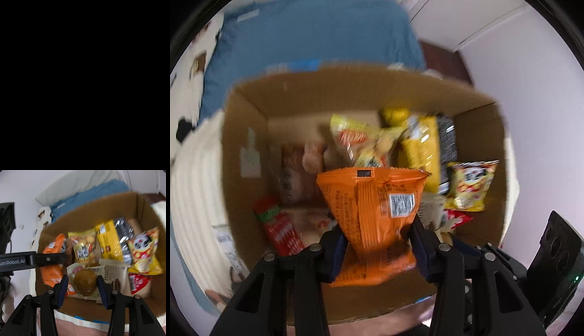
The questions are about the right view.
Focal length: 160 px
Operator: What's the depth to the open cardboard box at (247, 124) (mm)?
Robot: approximately 111 millimeters
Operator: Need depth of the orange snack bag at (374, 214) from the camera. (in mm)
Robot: approximately 88 millimeters
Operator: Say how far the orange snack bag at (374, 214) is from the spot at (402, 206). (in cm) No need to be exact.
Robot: approximately 2 centimeters
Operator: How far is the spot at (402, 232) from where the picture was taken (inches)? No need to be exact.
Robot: approximately 4 inches
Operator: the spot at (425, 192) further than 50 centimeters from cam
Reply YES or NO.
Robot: NO
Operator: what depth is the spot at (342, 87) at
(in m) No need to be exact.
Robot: approximately 0.13 meters
